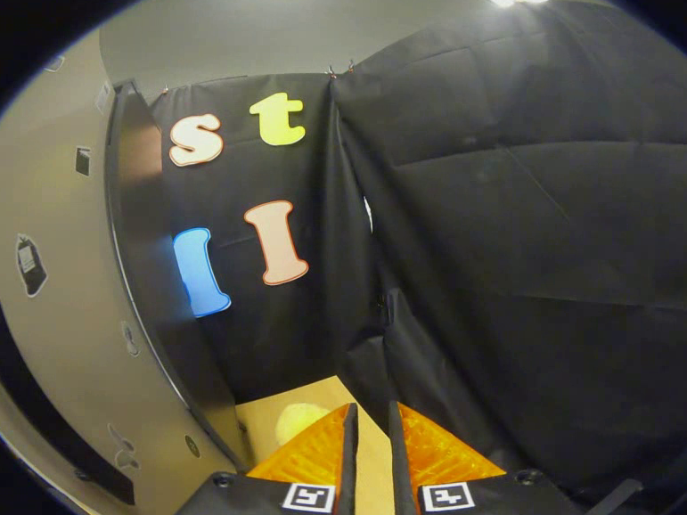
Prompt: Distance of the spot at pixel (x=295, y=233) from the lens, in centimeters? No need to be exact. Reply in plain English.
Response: The distance between the lens and the spot at pixel (x=295, y=233) is 97 centimeters.

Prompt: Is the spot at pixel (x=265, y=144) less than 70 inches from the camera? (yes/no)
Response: Yes

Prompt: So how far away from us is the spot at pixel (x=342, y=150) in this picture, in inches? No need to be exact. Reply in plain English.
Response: In this image, the depth of the spot at pixel (x=342, y=150) is roughly 39 inches.

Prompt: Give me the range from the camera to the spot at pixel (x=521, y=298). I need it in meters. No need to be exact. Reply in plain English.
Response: In this image, the depth of the spot at pixel (x=521, y=298) is roughly 0.55 meters.

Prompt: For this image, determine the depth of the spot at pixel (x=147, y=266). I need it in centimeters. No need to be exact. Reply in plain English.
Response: Relative to the camera, the spot at pixel (x=147, y=266) sits at a depth of 38 centimeters.

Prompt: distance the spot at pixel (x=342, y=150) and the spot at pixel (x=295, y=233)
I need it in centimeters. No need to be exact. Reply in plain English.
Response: Going straight from the spot at pixel (x=342, y=150) to the spot at pixel (x=295, y=233) covers 39 centimeters.

